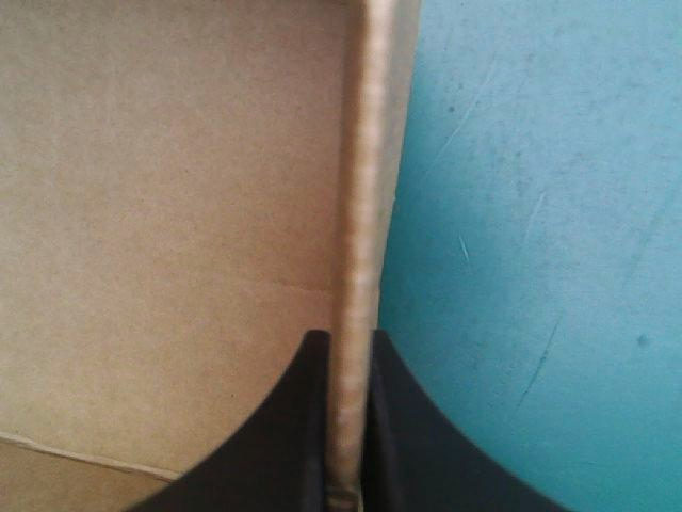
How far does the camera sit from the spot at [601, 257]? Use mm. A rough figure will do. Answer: approximately 208 mm
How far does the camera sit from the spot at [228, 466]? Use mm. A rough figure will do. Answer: approximately 69 mm
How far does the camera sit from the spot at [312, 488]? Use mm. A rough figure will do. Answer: approximately 64 mm
